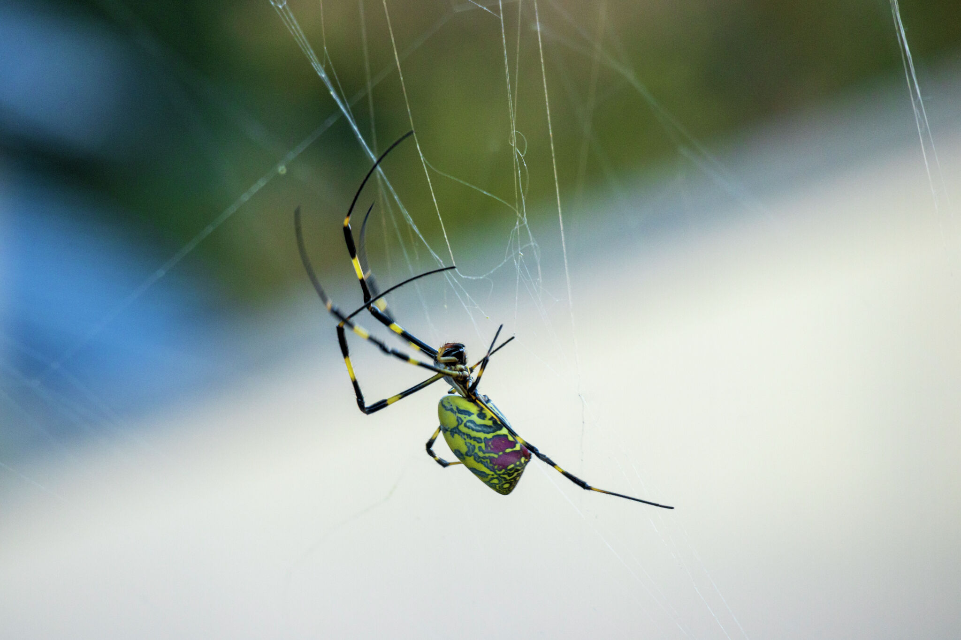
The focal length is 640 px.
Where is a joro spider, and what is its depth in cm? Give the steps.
Position in the image: (450, 366)
Endpoints: (297, 208), (663, 508)
Apparent size = sqrt((663 - 297)^2 + (508 - 208)^2) = 473 px
Physical size: about 7.4 cm
Distance from the camera = focal length * physical size / apparent size = 640 * 7.4 / 473 = 10.0 cm
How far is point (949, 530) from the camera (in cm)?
13.1
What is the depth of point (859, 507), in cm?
14.1
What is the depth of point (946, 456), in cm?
14.1
